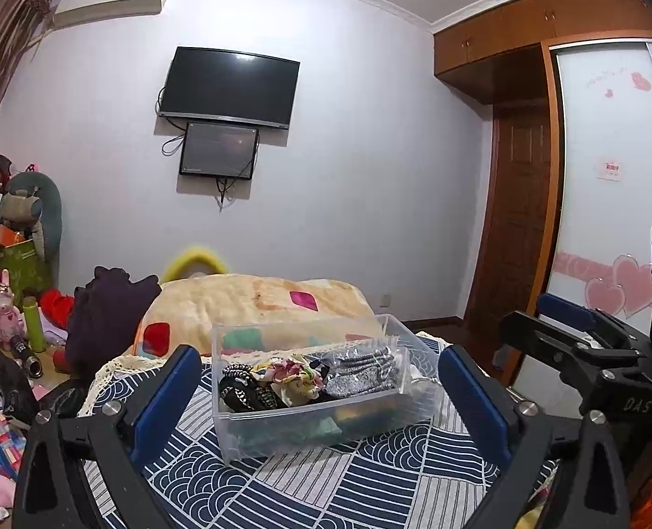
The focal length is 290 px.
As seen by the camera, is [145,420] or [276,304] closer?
[145,420]

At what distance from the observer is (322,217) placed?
1.73 metres

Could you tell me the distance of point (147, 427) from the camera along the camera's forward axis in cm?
6.3

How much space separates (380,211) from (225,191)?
1001 mm

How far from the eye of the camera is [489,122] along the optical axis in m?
2.06

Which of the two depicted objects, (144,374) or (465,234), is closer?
(144,374)

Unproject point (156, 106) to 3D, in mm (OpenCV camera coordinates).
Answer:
(-917, -868, 1190)

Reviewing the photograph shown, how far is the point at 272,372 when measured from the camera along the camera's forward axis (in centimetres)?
23.6

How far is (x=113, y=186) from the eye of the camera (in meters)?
1.21

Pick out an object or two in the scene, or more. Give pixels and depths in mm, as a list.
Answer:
- patterned bed cover (321, 501): 189 mm

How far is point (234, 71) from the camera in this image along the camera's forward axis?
1.25 metres

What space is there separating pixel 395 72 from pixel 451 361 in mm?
2145

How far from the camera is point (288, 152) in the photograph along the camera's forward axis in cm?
155.0

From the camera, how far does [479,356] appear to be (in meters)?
1.90

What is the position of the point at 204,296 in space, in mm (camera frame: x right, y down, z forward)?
(-347, 92, 763)

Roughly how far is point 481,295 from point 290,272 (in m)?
1.64

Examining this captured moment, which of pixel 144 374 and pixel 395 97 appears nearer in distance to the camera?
pixel 144 374

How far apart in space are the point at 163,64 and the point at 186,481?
180.7 cm
